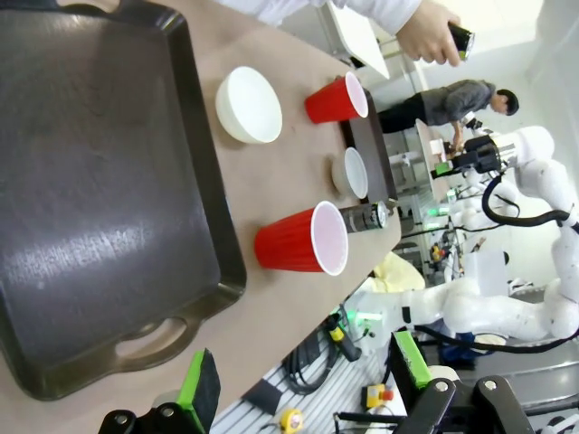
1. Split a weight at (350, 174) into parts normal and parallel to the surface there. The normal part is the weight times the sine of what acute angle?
Approximately 86°.
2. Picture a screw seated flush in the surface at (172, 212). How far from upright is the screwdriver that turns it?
Approximately 2°.
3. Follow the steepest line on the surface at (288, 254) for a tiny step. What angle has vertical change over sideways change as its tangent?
Approximately 79°.
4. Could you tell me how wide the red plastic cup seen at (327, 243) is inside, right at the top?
Approximately 9 centimetres.
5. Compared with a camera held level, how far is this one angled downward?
Approximately 33°.
